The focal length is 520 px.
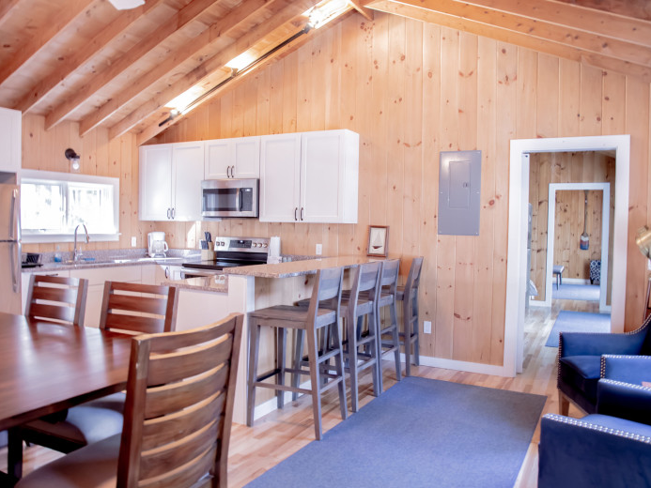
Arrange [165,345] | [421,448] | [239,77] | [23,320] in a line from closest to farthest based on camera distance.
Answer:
[165,345] → [23,320] → [421,448] → [239,77]

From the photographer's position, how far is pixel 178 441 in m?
1.39

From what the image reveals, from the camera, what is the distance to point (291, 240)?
219 inches

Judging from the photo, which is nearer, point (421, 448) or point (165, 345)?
point (165, 345)

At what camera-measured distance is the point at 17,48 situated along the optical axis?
4.07m

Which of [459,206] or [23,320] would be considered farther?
[459,206]

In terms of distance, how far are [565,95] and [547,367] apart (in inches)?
96.0

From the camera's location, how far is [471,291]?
186 inches

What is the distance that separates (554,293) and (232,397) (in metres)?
10.0

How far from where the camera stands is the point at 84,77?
4655mm

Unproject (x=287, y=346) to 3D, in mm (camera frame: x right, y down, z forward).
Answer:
(-275, 751, 3808)

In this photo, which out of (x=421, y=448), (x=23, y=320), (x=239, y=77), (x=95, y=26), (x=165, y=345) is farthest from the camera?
(x=239, y=77)

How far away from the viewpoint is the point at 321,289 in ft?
10.6

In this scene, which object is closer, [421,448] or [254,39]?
[421,448]

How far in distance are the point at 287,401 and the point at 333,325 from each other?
646 millimetres

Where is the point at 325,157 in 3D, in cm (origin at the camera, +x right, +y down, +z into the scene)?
(0, -83, 500)

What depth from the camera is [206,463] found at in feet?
5.02

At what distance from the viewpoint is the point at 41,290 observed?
2.70 meters

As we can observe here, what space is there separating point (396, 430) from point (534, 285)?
633 centimetres

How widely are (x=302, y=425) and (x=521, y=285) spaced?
2.37 meters

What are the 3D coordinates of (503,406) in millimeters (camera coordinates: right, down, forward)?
(1281, 1177, 3797)

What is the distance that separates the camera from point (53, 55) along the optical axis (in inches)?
168

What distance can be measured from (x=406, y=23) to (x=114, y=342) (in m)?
4.10
